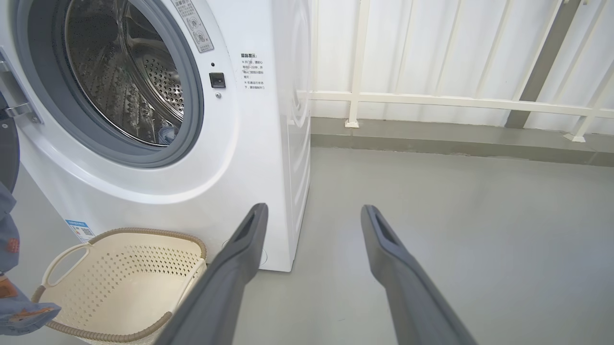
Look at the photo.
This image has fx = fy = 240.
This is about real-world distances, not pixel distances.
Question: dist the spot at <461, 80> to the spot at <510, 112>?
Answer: Straight line: 353 millimetres.

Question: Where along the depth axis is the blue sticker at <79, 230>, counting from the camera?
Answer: I'd estimate 556 millimetres.

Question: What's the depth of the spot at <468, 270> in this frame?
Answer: 562 millimetres or so.

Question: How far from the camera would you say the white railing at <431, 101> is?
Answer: 1035 millimetres.

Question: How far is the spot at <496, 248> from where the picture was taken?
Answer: Looks like 613 millimetres.

